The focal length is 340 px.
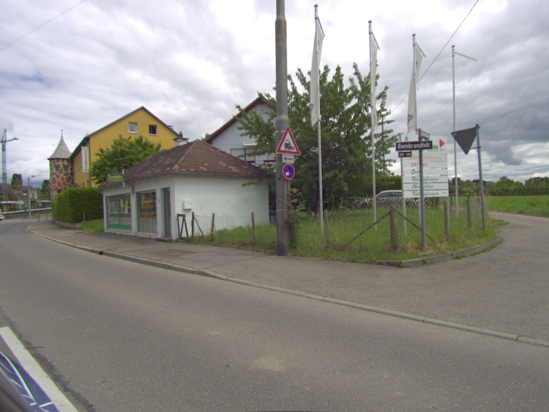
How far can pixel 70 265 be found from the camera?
32.3 ft

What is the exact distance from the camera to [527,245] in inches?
334

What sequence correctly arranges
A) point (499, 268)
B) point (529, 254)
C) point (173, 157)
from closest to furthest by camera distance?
point (499, 268) → point (529, 254) → point (173, 157)

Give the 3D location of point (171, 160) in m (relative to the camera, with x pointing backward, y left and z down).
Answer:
(-15.96, 4.74, -2.05)

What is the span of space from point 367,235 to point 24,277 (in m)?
8.38

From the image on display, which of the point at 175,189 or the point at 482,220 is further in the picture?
the point at 175,189

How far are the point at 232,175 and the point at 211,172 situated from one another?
0.98m

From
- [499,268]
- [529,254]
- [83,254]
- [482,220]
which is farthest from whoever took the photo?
[83,254]

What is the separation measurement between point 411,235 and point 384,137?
1042 centimetres

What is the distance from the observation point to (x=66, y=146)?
157 ft

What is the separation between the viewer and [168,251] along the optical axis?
1108 centimetres

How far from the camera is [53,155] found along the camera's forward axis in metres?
47.0

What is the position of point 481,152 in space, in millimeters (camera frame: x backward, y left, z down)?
(-9441, -5861, -1454)

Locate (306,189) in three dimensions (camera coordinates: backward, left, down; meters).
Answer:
(-22.51, -2.10, -1.05)

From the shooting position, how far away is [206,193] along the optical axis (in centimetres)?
1454

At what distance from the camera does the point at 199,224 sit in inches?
564

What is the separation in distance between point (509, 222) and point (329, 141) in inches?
314

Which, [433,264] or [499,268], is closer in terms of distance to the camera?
[499,268]

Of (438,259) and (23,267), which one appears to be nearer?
(438,259)

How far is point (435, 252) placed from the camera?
7.40 meters

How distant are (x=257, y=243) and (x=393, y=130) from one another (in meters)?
10.5

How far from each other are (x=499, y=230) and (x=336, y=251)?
201 inches

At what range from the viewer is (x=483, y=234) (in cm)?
891
